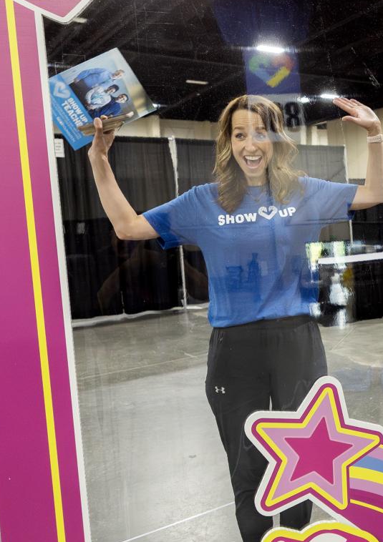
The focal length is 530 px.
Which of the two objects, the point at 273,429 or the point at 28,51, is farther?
the point at 273,429

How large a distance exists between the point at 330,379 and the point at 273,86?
1.93 ft

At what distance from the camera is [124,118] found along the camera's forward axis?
3.03 feet

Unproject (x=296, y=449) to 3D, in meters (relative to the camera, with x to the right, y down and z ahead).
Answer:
(0.21, 0.36, 1.05)

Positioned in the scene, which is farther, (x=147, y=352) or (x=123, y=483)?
(x=147, y=352)

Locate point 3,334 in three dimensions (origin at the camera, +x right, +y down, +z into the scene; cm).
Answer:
(-31, 10, 87)

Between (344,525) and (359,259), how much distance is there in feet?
1.82

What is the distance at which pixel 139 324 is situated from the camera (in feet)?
4.48

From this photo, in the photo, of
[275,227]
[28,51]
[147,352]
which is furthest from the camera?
[147,352]

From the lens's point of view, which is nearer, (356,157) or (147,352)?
(356,157)

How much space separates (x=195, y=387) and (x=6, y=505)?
45cm

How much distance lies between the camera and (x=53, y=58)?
2.84 ft

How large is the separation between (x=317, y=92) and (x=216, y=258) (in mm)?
378

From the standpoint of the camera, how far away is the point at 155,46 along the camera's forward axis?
924 millimetres

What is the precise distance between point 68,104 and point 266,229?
0.42 metres

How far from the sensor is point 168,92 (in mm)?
934

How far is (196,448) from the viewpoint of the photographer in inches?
56.5

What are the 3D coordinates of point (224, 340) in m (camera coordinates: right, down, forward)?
(0.07, 0.14, 1.05)

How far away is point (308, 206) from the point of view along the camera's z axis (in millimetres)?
1024

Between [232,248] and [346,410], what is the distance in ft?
1.34

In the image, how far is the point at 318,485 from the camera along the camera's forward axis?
3.53 ft

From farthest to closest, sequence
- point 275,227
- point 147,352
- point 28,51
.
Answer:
point 147,352 > point 275,227 > point 28,51

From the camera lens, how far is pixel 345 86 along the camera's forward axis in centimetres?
105
